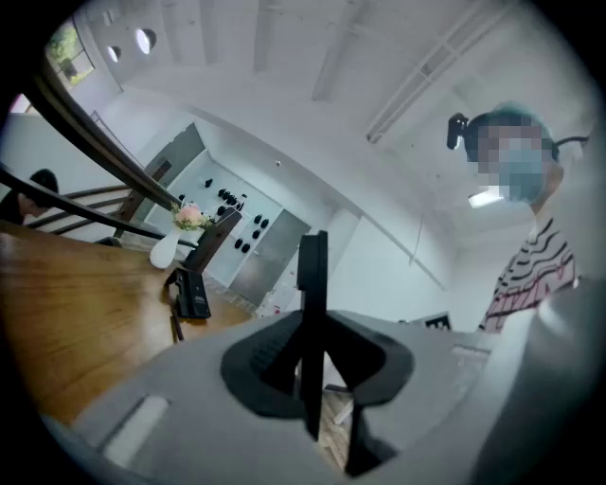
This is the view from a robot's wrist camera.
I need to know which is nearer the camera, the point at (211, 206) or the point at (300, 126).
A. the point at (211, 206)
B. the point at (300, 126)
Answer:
B
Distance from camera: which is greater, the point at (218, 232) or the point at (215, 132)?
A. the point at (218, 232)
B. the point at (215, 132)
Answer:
B
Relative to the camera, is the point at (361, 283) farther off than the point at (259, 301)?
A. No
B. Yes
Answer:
A
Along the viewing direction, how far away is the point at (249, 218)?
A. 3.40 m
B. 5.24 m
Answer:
A
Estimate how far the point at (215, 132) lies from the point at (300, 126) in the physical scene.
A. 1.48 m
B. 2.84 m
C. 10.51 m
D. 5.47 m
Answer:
B
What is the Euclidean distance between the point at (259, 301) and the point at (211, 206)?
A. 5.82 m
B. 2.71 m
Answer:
B
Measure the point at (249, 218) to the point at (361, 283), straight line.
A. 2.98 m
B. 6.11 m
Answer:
A
